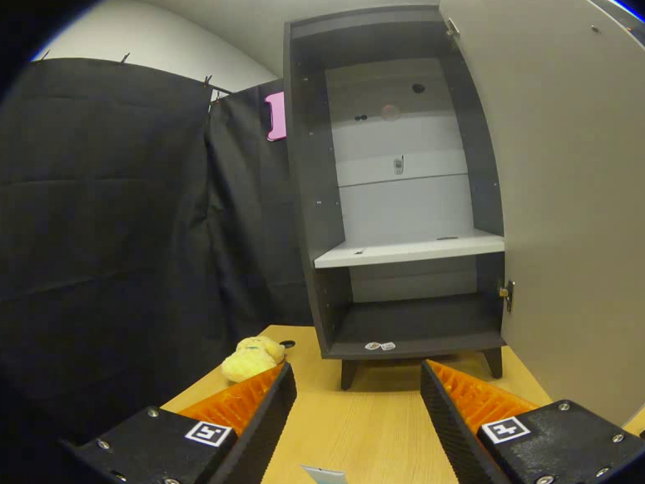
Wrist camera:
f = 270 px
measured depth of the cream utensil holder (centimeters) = not in the image
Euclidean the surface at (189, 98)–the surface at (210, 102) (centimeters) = 8
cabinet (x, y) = (396, 191)
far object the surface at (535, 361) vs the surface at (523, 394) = surface at (523, 394)
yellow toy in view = yes
